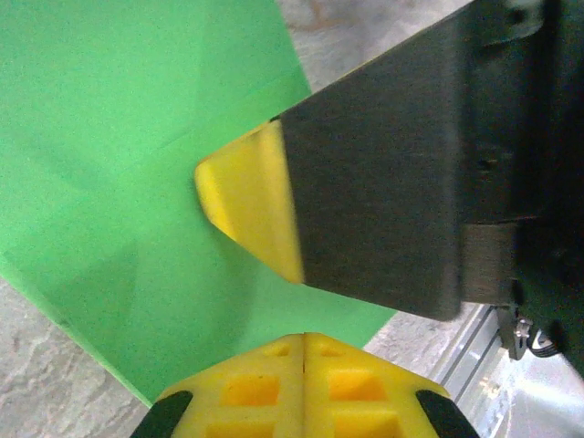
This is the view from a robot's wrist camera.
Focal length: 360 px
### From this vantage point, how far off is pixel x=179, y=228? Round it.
10 cm

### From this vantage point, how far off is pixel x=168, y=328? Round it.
10 cm

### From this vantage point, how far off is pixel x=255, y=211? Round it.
8 cm

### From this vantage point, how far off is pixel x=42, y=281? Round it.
8 cm

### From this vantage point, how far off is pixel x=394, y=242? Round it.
7 cm

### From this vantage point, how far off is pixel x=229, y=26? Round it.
10 cm

